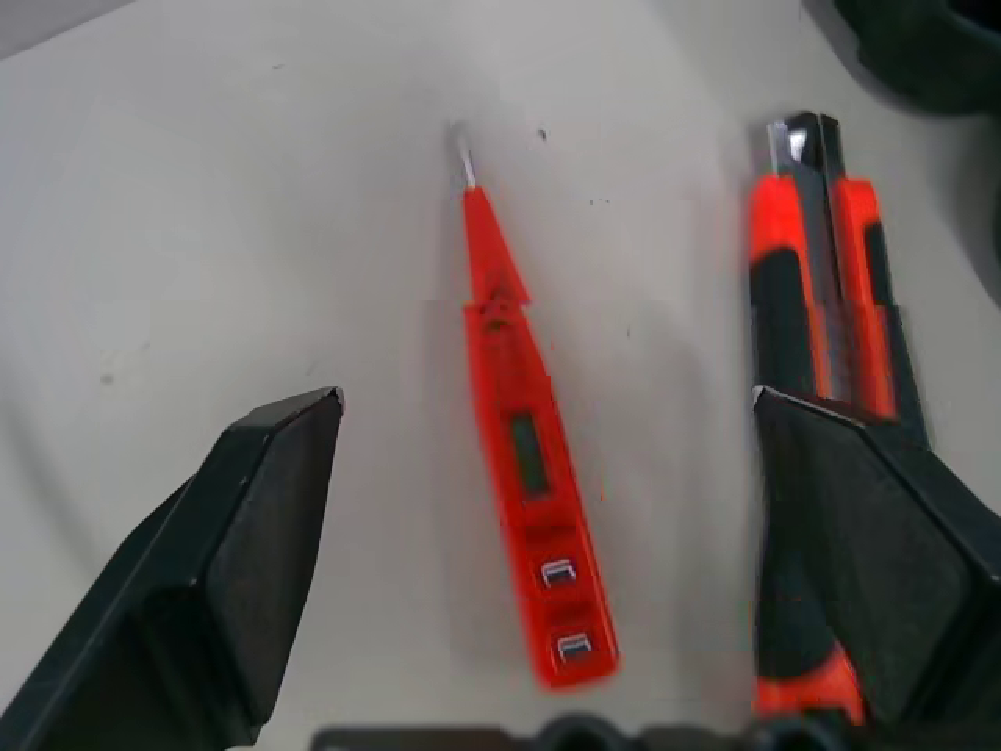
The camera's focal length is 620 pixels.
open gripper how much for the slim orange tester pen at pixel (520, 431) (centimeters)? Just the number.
1.7
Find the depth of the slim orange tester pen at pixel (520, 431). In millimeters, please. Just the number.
130
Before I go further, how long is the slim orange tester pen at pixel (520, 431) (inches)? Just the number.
4.3
